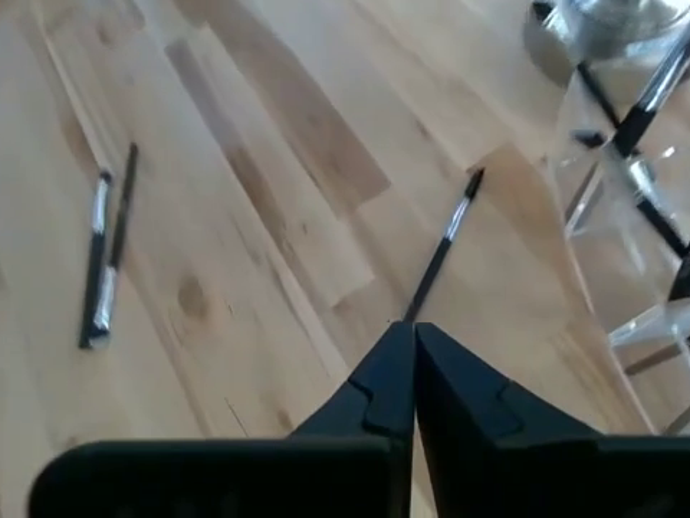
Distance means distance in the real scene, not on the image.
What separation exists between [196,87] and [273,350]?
0.227 meters

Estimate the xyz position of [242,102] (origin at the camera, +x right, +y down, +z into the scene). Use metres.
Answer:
(-0.078, -0.120, 0.364)

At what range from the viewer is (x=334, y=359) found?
10.94 inches

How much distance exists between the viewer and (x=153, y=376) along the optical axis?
29.8 centimetres

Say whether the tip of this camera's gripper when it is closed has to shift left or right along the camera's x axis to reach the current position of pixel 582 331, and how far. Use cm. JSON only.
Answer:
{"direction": "right", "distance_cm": 11.6}

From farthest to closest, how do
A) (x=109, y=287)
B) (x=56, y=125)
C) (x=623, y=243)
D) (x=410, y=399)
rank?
(x=56, y=125) → (x=109, y=287) → (x=623, y=243) → (x=410, y=399)

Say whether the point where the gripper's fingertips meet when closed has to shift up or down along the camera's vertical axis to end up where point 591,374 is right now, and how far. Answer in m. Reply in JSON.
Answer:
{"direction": "down", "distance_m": 0.044}

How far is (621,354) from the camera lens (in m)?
0.244

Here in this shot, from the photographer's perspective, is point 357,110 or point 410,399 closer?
point 410,399

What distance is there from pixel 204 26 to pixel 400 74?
7.14 inches

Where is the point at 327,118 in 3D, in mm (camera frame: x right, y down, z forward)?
(-13, -102, 342)

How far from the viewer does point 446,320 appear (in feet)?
0.893

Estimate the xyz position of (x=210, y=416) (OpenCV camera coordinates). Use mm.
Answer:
(-79, 93, 281)

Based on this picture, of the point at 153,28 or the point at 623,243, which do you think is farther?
the point at 153,28

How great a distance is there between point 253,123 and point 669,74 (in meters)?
0.265

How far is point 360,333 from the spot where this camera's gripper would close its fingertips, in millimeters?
174

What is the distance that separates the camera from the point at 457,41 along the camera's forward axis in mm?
344

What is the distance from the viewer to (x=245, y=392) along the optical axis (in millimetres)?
282

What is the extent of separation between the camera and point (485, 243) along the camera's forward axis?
0.284m

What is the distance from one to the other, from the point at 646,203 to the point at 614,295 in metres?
0.069

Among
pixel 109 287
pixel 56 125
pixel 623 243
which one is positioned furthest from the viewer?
pixel 56 125

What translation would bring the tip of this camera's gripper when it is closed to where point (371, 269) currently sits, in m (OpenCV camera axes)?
(-0.001, -0.012, 0.185)

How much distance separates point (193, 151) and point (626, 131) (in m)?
0.287

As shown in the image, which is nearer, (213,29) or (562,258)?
(562,258)

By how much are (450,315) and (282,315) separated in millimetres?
104

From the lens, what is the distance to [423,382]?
0.288 feet

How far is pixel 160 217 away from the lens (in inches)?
13.38
